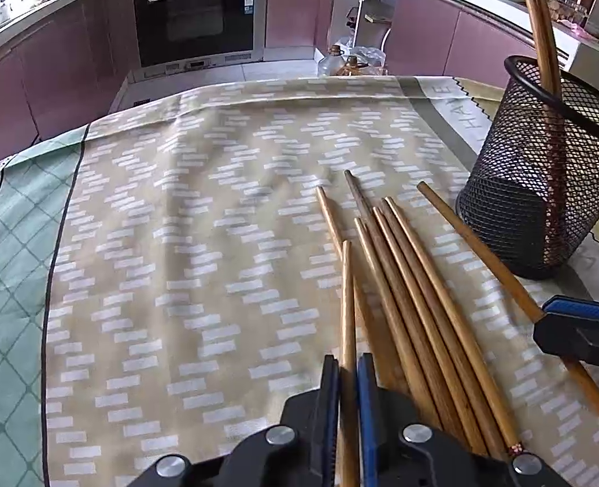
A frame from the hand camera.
**What's the distance from my viewpoint to the beige patterned cloth at (181, 259)?**
17.0cm.

**how far away is the oven at (196, 9) from the beige patterned cloth at (181, 259)**
230.8cm.

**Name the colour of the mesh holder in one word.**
Black

**Distance of point (107, 93) from camera < 70cm? Reply YES or NO.**
NO.

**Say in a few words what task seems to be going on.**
Picking up chopsticks with a gripper.

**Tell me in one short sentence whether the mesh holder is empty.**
No, the mesh holder has sticks in it.

**Work out whether point (339, 136) or the oven at (196, 9) is the more distant one.**
The oven at (196, 9).

